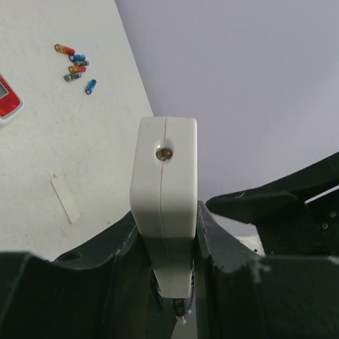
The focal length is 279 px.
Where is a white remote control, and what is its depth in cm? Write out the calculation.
Pixel: (164, 177)
Edge pixels: (131, 207), (196, 207)
Span in pixels = 196 - 131 = 65 px
True span: about 1.9 cm
Depth = focal length * true span / span in pixels = 279 * 1.9 / 65 = 8.2 cm
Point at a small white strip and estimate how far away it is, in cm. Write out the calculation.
Pixel: (65, 200)
Edge pixels: (56, 177), (76, 219)
Span in pixels = sqrt((76 - 56)^2 + (219 - 177)^2) = 47 px
True span: about 6.0 cm
Depth = focal length * true span / span in pixels = 279 * 6.0 / 47 = 35.6 cm
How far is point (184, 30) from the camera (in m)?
0.807
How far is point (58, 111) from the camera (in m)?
0.396
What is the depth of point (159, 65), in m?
0.835
